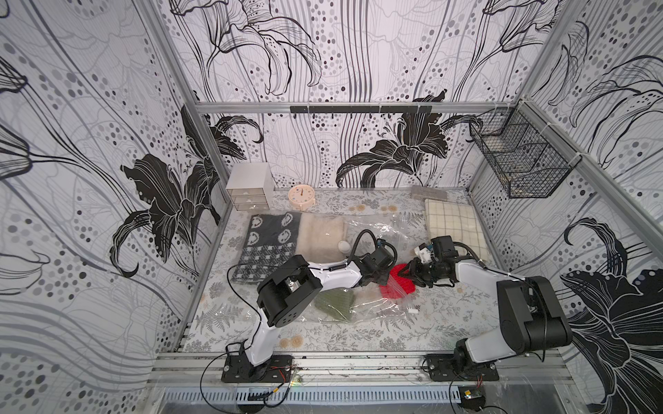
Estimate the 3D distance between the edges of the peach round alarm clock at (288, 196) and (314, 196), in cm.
12.2
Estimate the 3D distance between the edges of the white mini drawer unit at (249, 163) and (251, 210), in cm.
21.5
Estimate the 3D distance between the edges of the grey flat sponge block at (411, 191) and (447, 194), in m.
0.17
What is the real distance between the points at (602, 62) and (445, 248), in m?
0.62
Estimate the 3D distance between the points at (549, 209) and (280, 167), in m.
1.04
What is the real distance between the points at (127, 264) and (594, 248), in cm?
124.0
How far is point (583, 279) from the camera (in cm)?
69.8
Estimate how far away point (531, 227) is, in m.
0.89
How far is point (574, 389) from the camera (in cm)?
72.0
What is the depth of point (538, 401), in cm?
69.9
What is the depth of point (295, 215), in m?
1.06
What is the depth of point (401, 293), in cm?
82.0
